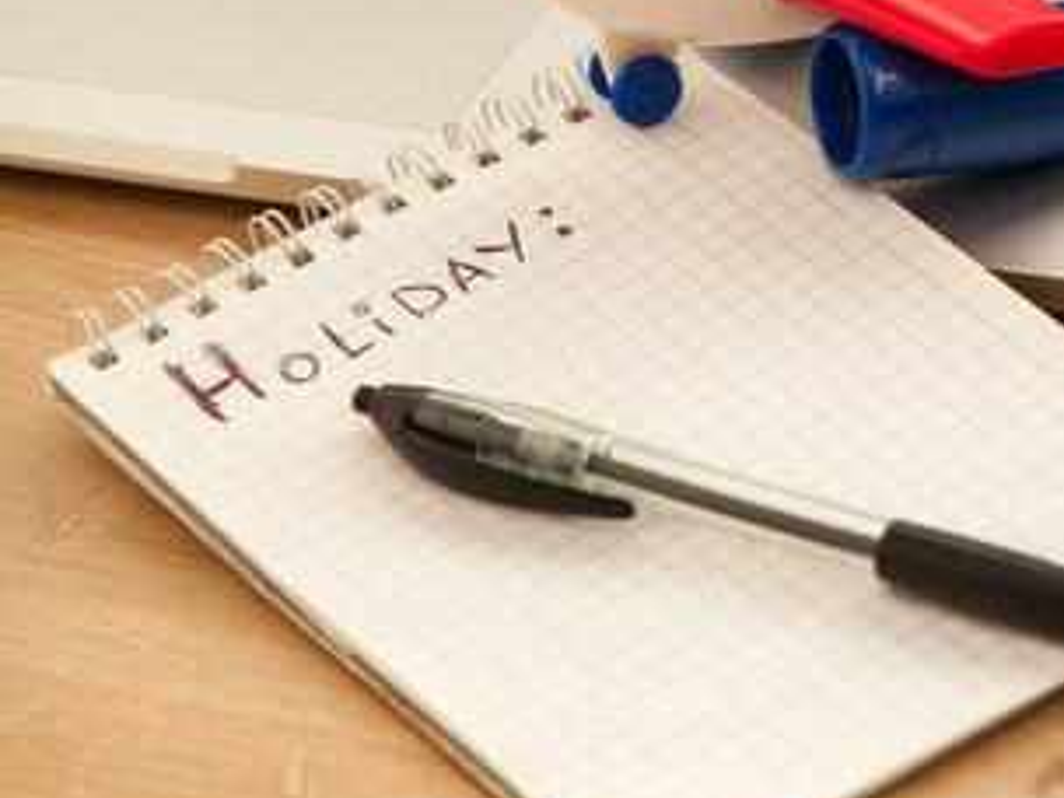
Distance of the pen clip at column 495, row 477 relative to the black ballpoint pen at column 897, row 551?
Approx. 67mm.

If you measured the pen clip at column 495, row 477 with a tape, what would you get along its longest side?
Approx. 42mm.

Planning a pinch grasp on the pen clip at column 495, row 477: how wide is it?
Approx. 5mm.

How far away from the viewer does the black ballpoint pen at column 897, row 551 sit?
Approx. 673mm.

